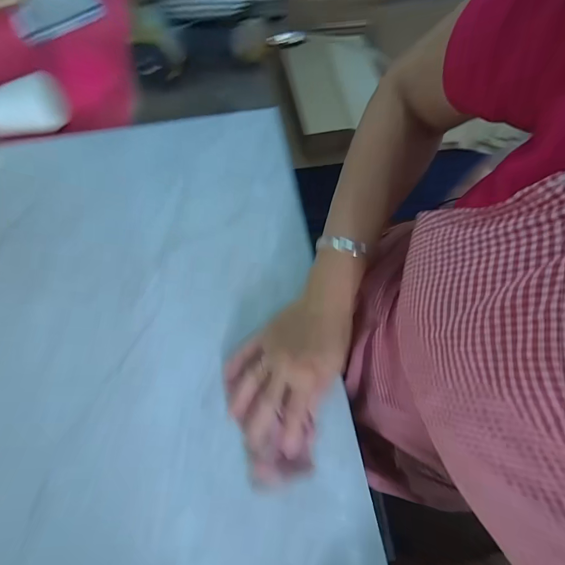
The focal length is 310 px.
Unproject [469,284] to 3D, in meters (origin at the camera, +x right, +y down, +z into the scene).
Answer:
(0.103, 0.001, 0.179)

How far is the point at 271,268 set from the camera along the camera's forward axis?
43.2cm

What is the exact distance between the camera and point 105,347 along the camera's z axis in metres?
0.373

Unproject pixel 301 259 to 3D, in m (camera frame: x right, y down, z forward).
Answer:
(0.024, -0.031, 0.429)

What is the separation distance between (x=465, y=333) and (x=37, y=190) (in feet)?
1.538

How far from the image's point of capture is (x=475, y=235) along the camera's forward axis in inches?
7.23

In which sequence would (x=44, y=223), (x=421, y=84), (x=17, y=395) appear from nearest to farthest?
(x=421, y=84), (x=17, y=395), (x=44, y=223)

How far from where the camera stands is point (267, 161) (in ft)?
1.368

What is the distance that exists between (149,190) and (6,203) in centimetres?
16.8

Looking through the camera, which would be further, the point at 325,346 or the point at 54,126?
the point at 54,126

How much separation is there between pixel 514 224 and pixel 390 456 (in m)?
0.333

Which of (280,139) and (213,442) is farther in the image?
(280,139)

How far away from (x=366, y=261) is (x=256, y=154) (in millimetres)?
218

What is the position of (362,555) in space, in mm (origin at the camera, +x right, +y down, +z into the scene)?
(78, 273, 318)

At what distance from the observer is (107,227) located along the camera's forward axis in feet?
1.298

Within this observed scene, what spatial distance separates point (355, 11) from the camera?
0.784 m

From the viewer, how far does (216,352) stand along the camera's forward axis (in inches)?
15.79

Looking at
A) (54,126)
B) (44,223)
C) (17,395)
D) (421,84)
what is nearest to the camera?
(421,84)

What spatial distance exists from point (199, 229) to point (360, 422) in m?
0.330

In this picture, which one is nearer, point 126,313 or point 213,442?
point 213,442

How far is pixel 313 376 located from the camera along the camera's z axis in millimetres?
311

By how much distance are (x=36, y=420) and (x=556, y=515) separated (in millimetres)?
437

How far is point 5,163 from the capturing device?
13.87 inches
